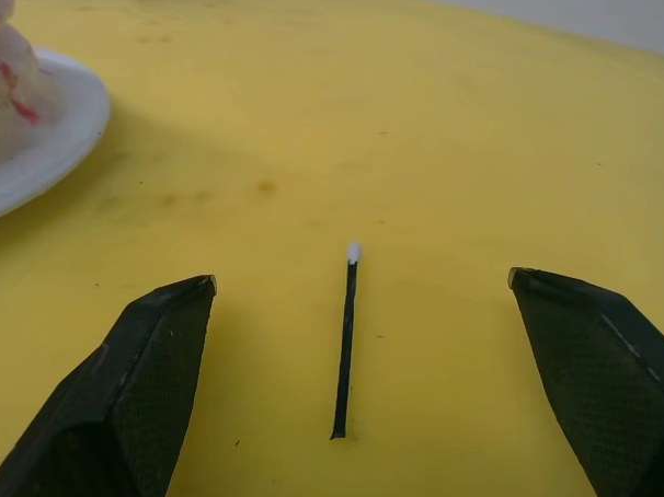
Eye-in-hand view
Query: the depth at pixel (x=3, y=244)?
A. 12 cm B. 20 cm
Result: A
Query: Camera distance of pixel (x=401, y=434)?
A. 43 cm B. 4 cm C. 20 cm D. 9 cm
Result: D
Query: Which is the far one, pixel (x=365, y=268) or pixel (x=392, y=409)?
A. pixel (x=392, y=409) B. pixel (x=365, y=268)
Result: B
Query: Is pixel (x=632, y=315) located more distant from the camera compared to pixel (x=382, y=140)?
A. Yes B. No
Result: B
Query: How far do you reckon pixel (x=392, y=409) is from pixel (x=632, y=315)?
A. 5 cm B. 3 cm
Result: A
Query: From the camera, how far is pixel (x=203, y=199)?
A. 22 cm B. 14 cm
Result: B
Query: How far off is pixel (x=401, y=434) from pixel (x=203, y=199)?
A. 4 cm B. 6 cm C. 3 cm D. 9 cm
Result: D
